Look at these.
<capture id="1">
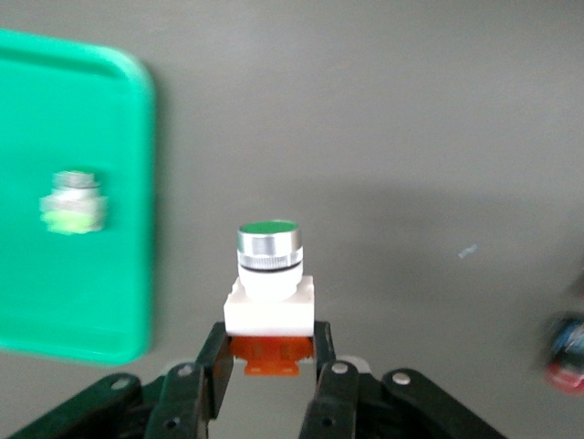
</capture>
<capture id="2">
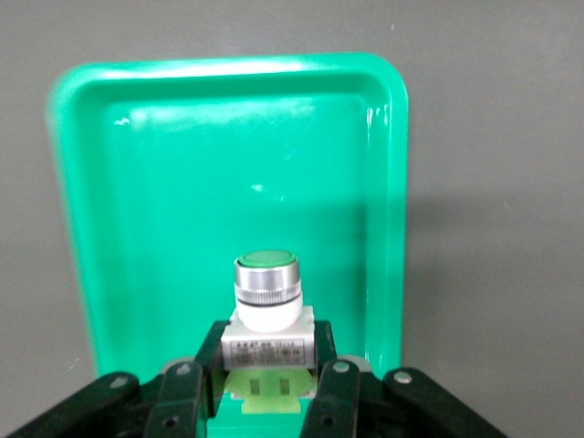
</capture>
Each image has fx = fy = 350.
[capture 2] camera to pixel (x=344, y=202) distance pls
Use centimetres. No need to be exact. 30cm
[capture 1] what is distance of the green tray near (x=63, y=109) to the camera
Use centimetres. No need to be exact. 34cm
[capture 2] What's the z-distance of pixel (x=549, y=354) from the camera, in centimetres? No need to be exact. 33cm
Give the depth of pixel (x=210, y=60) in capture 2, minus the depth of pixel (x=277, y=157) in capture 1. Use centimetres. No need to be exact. -9cm
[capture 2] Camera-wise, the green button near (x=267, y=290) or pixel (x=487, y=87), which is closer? the green button near (x=267, y=290)
